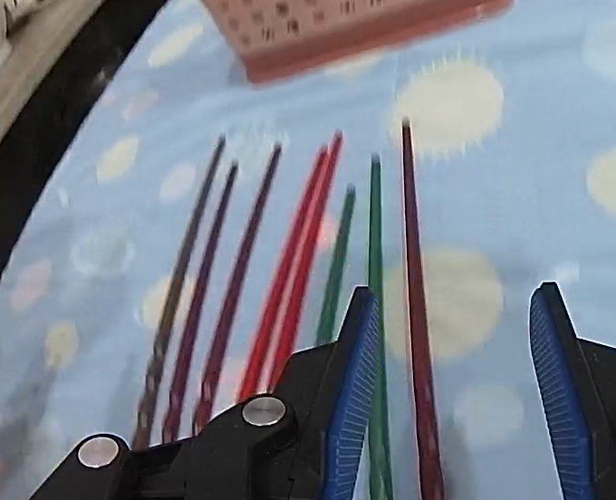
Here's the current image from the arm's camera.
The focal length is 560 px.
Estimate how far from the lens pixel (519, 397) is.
Around 179 millimetres.
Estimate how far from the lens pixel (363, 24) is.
Around 317 millimetres.
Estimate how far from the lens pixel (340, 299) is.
Around 240 millimetres.
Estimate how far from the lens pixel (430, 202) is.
Around 244 millimetres.
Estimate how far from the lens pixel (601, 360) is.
Around 84 millimetres.
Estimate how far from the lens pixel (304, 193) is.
Around 288 millimetres.
